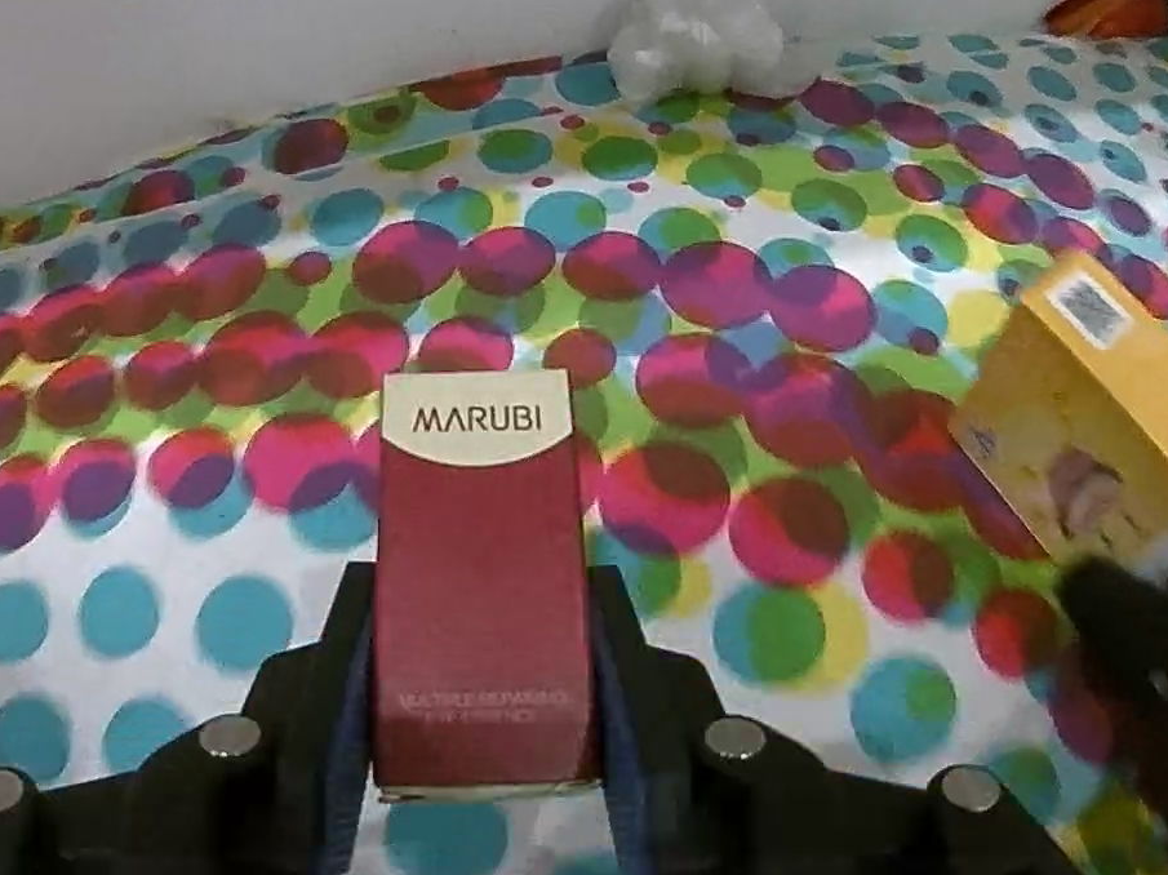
- From the camera's view, does the yellow box at (1140,439) sit to the right or to the left of the dark red box at (478,594)?
A: left
B: right
- B
- At a 1.2 centimetres opening, is the dark red box at (478,594) narrow enough for the gripper fingers?
A: No
B: Yes
- A
